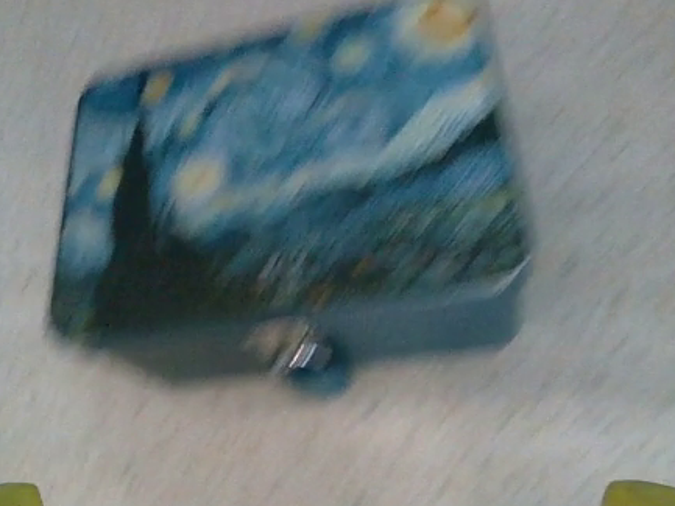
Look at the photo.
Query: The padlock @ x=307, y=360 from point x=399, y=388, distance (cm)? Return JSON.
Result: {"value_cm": 4.7}
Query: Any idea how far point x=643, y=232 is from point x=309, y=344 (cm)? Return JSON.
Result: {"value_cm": 14.8}
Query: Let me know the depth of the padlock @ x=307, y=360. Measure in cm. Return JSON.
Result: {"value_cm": 23.1}
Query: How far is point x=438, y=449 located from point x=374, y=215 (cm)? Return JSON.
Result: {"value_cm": 10.1}
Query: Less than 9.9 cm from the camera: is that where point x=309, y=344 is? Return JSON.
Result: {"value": false}
